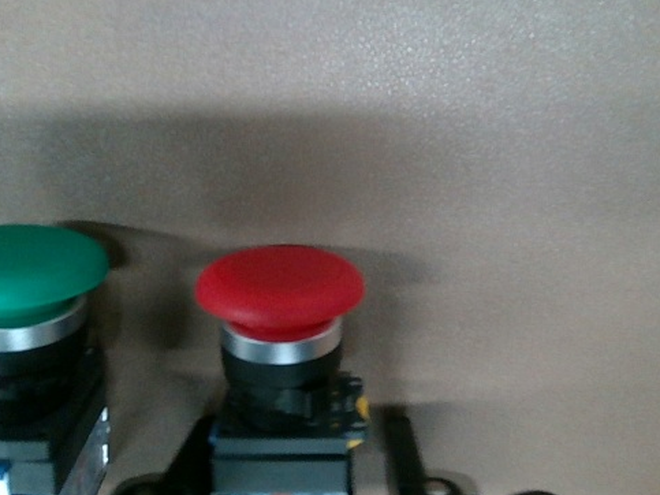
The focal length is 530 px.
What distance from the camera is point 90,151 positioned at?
133 millimetres

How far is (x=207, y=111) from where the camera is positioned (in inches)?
5.15

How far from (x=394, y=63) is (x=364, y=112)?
14mm

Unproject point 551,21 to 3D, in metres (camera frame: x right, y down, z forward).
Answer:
(0.053, -0.054, 0.126)

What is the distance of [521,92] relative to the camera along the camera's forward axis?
13.0 centimetres

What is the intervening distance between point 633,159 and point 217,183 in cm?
10.7

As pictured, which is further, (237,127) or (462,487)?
(462,487)

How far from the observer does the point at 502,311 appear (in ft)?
0.475

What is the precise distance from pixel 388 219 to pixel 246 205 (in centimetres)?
3.7

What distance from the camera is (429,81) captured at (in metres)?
0.129

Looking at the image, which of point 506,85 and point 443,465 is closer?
point 506,85

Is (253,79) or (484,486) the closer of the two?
(253,79)

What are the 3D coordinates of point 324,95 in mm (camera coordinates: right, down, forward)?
(-1, -37, 130)

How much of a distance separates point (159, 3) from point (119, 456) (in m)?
0.125

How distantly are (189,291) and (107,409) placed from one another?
0.044 metres

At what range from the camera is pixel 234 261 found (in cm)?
13.2

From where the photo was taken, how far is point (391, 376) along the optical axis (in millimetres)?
150

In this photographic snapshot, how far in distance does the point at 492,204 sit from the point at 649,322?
58mm

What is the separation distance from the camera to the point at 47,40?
127mm

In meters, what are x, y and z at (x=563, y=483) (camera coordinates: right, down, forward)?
(0.072, 0.072, 0.159)

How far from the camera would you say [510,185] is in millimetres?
136
